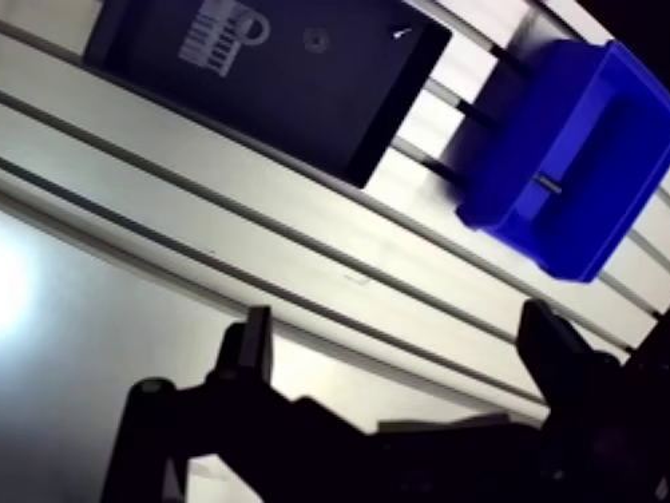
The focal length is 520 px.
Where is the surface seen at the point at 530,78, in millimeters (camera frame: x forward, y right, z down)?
(357, 151, -132)

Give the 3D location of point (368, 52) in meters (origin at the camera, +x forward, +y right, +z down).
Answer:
(0.330, 0.024, -0.135)

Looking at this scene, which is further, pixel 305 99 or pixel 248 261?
pixel 248 261

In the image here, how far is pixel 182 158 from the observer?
35.5 cm

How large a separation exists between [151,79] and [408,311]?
27.7 cm

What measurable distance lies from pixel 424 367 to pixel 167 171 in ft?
0.94

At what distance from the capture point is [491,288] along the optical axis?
43.6cm

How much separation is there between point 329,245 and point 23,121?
0.26 metres

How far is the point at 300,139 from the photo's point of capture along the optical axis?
353mm

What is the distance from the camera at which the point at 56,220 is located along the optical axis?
36.5 cm

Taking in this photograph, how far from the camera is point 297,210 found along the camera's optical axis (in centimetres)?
38.3

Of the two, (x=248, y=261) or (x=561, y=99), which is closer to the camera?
(x=561, y=99)

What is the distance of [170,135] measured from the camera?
1.137 ft

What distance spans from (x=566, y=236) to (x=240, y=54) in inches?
11.15

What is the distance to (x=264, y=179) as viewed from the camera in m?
0.37

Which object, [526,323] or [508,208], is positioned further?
[508,208]

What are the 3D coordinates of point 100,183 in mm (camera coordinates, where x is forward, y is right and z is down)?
(355, -175, -51)

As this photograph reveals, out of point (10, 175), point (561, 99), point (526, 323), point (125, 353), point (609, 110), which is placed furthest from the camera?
point (125, 353)

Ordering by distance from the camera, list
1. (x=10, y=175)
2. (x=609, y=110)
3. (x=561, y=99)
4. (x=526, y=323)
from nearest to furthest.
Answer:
1. (x=526, y=323)
2. (x=561, y=99)
3. (x=10, y=175)
4. (x=609, y=110)

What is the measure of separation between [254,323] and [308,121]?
0.743ft

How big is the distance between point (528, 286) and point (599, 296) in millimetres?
85

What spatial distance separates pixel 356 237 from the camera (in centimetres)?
39.9

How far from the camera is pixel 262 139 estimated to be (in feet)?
1.10
